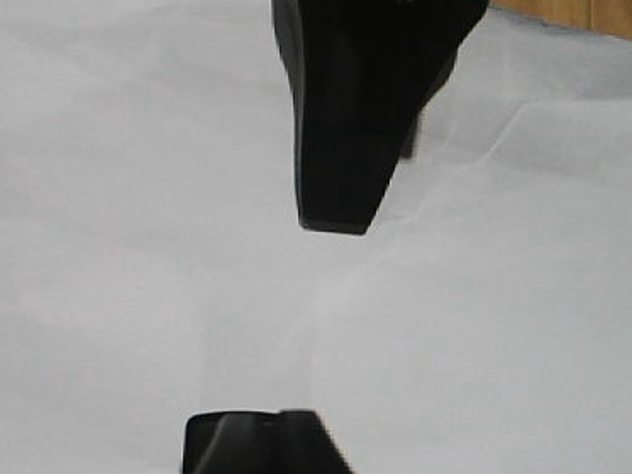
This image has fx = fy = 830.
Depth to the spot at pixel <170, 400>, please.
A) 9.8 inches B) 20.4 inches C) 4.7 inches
A
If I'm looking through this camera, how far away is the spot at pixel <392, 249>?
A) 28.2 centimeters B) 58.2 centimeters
A
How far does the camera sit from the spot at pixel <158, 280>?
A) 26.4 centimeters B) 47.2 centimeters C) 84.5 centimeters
A
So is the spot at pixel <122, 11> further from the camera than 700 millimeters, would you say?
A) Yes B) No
B
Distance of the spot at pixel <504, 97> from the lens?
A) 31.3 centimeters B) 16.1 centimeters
A
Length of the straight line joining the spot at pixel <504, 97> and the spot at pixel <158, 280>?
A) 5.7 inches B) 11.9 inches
A
